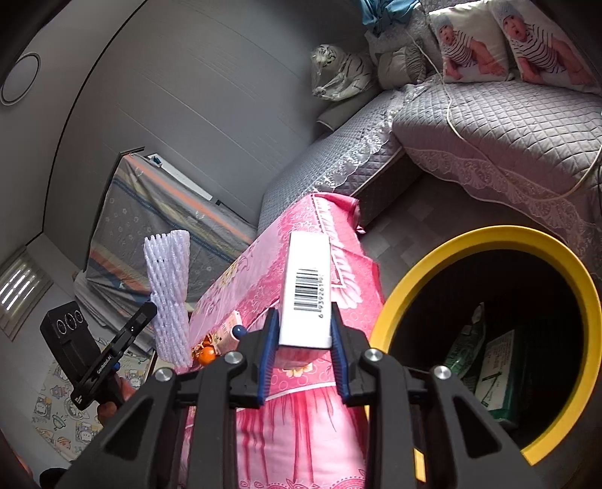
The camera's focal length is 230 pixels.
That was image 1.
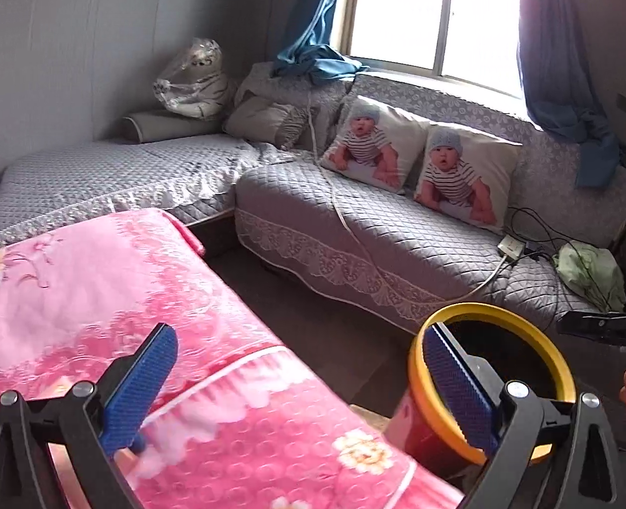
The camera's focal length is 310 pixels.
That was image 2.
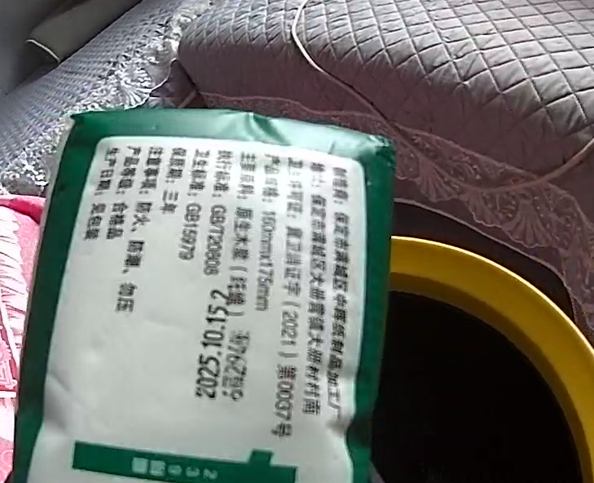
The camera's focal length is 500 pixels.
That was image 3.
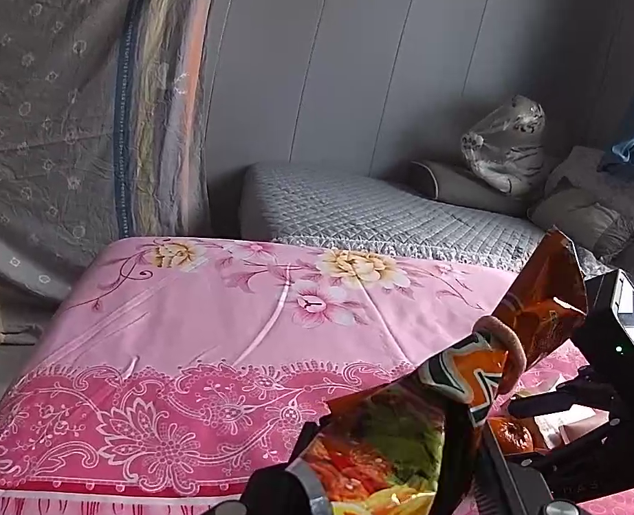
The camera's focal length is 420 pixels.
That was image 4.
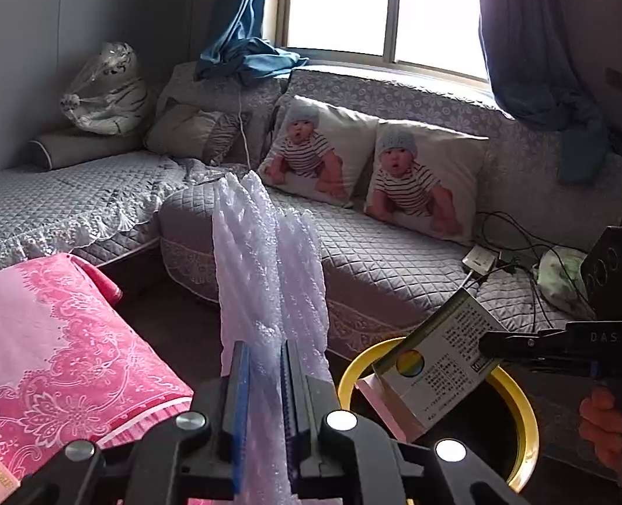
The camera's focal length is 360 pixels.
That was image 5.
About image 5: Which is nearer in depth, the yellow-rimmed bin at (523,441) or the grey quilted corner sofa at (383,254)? It's the yellow-rimmed bin.
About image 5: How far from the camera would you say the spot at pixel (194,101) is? Its depth is about 164.6 centimeters.
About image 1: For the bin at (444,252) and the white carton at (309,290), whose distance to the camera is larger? The bin is deeper.
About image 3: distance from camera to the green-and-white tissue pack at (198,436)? 8.2 centimeters.
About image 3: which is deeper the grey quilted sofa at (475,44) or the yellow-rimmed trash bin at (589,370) the grey quilted sofa
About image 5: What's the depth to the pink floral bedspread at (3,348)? I'd estimate 29.3 centimeters.
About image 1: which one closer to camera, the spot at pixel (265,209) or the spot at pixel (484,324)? It's the spot at pixel (484,324).
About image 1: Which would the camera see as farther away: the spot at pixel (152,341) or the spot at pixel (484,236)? Looks like the spot at pixel (152,341).
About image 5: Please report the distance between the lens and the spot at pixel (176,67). Its depth is about 180.4 centimeters.
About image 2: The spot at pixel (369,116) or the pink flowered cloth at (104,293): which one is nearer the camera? That's the pink flowered cloth at (104,293).
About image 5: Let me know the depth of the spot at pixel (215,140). Maybe 150.0 centimeters.
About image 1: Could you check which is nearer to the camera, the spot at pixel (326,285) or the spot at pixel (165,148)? The spot at pixel (326,285), by the look of it.
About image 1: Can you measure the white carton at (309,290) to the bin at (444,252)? Looks like 21.3 centimeters.
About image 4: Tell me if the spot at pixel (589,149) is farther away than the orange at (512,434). Yes.
